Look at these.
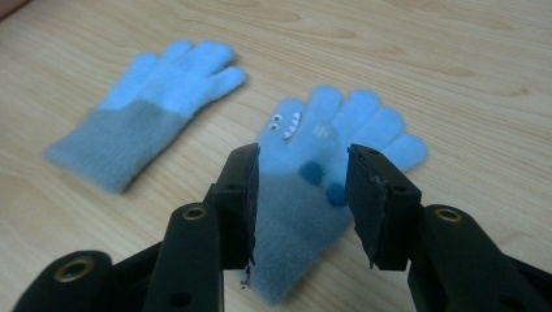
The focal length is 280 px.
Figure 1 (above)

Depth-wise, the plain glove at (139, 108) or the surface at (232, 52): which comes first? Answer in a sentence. The closer one is the plain glove at (139, 108).
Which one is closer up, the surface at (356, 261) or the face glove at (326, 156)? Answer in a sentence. The surface at (356, 261) is closer.
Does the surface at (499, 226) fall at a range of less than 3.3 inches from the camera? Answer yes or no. No.
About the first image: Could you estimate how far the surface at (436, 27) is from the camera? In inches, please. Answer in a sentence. I'd estimate 8.4 inches.
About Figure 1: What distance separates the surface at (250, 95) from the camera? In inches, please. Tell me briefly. Estimated at 7.7 inches.
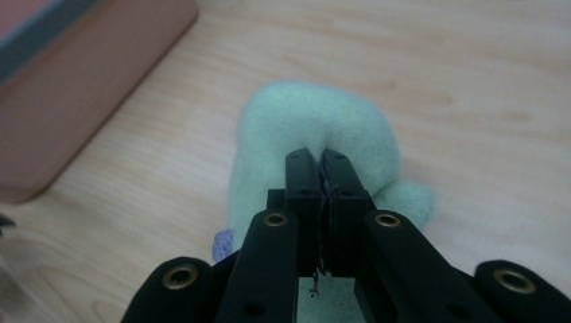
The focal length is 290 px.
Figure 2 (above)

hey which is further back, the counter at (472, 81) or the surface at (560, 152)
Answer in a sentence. The counter at (472, 81) is more distant.
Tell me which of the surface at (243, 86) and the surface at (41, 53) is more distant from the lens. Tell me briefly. Looks like the surface at (243, 86).
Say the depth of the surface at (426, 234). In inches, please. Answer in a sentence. Its depth is about 6.7 inches.
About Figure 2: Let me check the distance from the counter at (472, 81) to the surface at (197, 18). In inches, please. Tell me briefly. Around 10.2 inches, point to point.
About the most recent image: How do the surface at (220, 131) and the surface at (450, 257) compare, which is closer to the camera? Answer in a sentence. The surface at (450, 257) is closest.
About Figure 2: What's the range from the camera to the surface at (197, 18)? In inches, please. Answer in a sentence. It's about 11.8 inches away.
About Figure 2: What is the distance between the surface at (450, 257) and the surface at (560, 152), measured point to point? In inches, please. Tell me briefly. About 4.2 inches.
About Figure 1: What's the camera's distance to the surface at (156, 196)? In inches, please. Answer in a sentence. I'd say 6.5 inches.
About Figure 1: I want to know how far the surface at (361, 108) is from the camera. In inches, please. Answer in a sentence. It's roughly 7.1 inches from the lens.
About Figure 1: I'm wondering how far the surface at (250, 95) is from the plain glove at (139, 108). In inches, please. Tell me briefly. Best guess: 2.9 inches.
